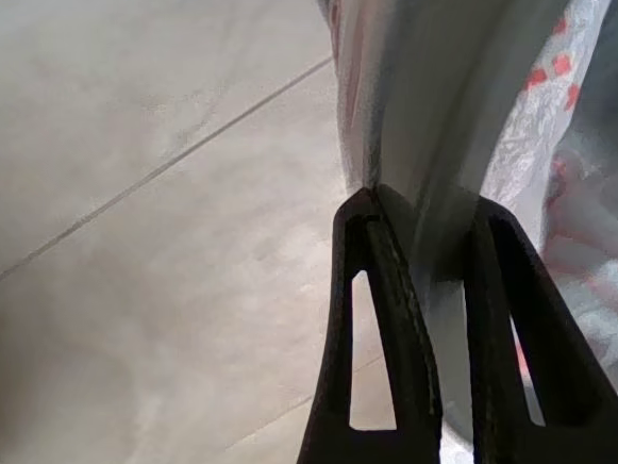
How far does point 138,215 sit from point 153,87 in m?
0.089

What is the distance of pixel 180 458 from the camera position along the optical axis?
0.643 m

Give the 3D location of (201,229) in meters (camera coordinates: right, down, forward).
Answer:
(-0.068, -0.002, 0.450)

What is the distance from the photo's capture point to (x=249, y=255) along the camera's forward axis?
0.477 meters

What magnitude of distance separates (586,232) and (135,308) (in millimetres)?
356

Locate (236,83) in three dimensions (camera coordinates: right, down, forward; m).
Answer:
(-0.038, -0.081, 0.382)

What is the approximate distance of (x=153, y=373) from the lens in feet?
1.786

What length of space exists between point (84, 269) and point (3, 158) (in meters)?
0.095

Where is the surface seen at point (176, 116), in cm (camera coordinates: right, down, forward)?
(-7.2, -6.3, 38.7)

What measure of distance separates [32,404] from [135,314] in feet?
0.392

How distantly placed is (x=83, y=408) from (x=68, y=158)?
0.244 metres

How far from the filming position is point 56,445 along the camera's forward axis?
57.7 cm

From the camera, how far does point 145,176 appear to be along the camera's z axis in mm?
409

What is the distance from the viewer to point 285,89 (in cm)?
39.3

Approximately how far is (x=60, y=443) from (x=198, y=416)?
110 mm

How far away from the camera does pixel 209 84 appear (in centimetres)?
37.8

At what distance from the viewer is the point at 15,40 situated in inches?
13.33

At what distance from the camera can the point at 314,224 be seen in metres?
0.474
